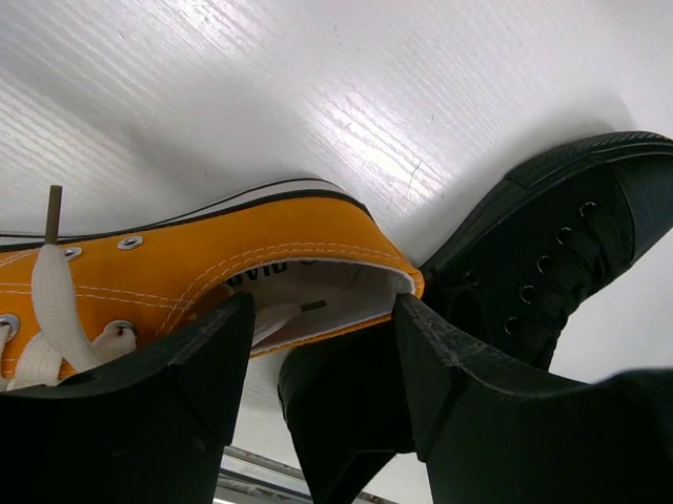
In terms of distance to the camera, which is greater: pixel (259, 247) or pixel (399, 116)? pixel (399, 116)
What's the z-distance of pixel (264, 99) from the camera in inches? 6.8
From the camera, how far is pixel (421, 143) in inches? 7.9
